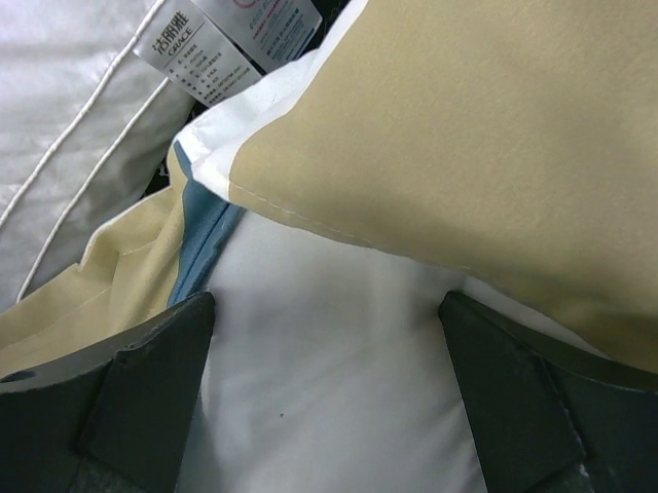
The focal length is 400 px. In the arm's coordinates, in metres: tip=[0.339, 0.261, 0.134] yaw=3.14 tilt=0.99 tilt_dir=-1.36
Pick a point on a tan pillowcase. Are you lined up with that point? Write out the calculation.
Tan pillowcase: pixel (471, 136)
Where the gripper would land if it went straight down: (328, 303)
Offset right in the image ≈ 0.052 m
Offset up in the image ≈ 0.043 m
Image right, in the arm's axes = (cos(yaw), sin(yaw)) = (cos(3.14), sin(3.14)) = (-1.000, 0.002)
Image up, in the arm's axes = (-sin(yaw), cos(yaw)) = (-0.002, -1.000)
Move = offset right · image right + offset up · image up = 0.052 · (-1.000, 0.002) + 0.043 · (-0.002, -1.000) = (-0.052, -0.043) m
Goal = tip + move = (0.339, 0.261) + (-0.052, -0.043) = (0.287, 0.218) m
Distance to move = √((-0.052)² + (-0.043)²) = 0.067 m
Lined up (within 0.02 m)? 0.067 ≥ 0.02, so no
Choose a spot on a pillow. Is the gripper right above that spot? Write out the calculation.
Pillow: pixel (93, 117)
Where the gripper would land if it went straight down: (328, 303)
Offset right in the image ≈ -0.142 m
Offset up in the image ≈ 0.100 m
Image right, in the arm's axes = (cos(yaw), sin(yaw)) = (cos(3.14), sin(3.14)) = (-1.000, 0.002)
Image up, in the arm's axes = (-sin(yaw), cos(yaw)) = (-0.002, -1.000)
Move = offset right · image right + offset up · image up = -0.142 · (-1.000, 0.002) + 0.100 · (-0.002, -1.000) = (0.142, -0.100) m
Goal = tip + move = (0.339, 0.261) + (0.142, -0.100) = (0.481, 0.161) m
Distance to move = √(0.142² + (-0.100)²) = 0.174 m
Lined up (within 0.02 m)? 0.174 ≥ 0.02, so no
